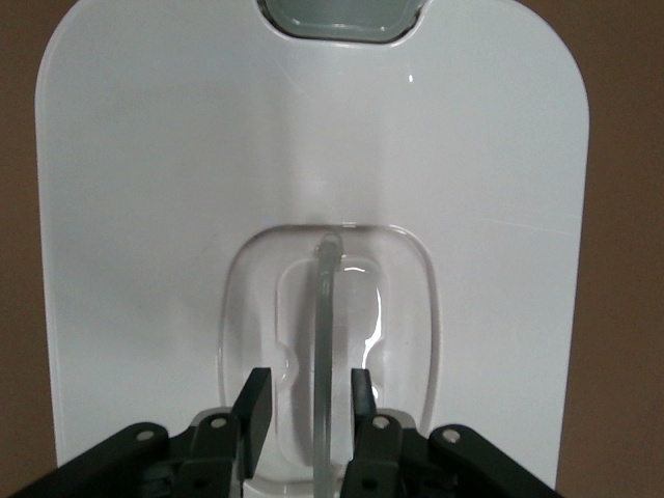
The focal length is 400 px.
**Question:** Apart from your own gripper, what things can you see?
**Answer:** White rounded lid-like object, thin grey bar, grey-green piece, brown surface

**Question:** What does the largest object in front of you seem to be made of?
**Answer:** Glossy plastic

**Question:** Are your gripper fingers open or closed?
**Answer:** Open

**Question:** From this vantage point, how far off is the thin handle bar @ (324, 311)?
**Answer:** About 17.4 centimeters.

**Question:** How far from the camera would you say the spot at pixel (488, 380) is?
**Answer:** I'd say 19.0 centimeters.

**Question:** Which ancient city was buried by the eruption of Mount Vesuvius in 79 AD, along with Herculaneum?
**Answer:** Pompeii

